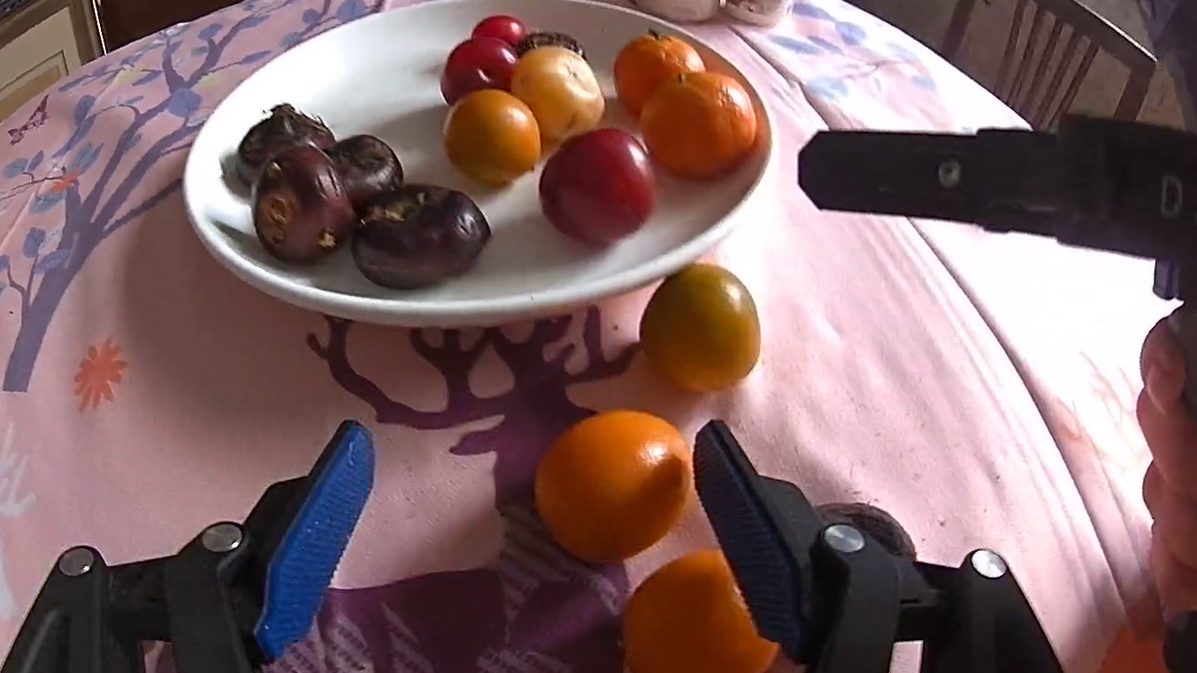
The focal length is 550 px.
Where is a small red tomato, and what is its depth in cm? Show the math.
Pixel: (595, 182)
Endpoints: (542, 206), (652, 169)
Size in the image = √((652 − 542)² + (206 − 169)²) = 116 px
True size ≈ 3.8 cm
Depth = focal length × true size / size in the image = 550 × 3.8 / 116 = 18.0 cm
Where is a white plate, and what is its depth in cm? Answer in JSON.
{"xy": [370, 75], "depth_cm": 28.1}
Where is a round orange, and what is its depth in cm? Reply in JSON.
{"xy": [616, 477], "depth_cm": 11.9}
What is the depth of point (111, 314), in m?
0.18
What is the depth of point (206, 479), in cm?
14.2
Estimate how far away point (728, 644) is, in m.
0.09
